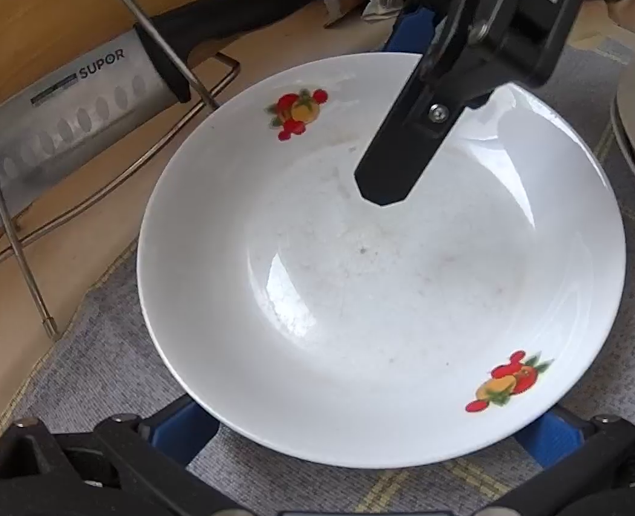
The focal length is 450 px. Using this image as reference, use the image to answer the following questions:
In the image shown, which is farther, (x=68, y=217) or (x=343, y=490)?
(x=68, y=217)

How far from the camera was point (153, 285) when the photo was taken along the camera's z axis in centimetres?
15.0

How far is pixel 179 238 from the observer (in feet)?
0.543

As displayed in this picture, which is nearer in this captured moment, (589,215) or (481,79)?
(481,79)

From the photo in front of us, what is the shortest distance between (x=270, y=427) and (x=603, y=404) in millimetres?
122

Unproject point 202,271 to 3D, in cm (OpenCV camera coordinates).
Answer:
(-4.3, 0.5, 16.6)

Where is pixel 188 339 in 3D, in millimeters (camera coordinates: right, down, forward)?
(-43, 26, 143)

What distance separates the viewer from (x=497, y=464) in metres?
0.136

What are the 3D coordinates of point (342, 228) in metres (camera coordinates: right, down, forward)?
(0.010, -0.012, 0.180)

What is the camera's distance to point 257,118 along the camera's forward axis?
7.58 inches

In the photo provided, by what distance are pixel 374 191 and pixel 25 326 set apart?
0.195 m

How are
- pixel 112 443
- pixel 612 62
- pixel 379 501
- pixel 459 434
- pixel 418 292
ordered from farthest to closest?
pixel 612 62, pixel 418 292, pixel 379 501, pixel 459 434, pixel 112 443

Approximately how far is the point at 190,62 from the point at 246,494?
0.194 metres

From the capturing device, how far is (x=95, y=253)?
0.220 meters

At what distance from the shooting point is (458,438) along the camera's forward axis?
0.368 ft

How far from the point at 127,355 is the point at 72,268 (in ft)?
0.228

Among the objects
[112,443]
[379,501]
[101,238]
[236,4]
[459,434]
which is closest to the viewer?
[112,443]

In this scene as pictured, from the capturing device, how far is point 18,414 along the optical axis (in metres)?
0.175

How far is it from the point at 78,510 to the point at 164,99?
0.617 feet

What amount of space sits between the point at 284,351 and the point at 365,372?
0.029 metres

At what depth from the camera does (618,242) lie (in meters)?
0.124

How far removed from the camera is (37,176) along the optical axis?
17.2cm

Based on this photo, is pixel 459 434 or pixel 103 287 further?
pixel 103 287
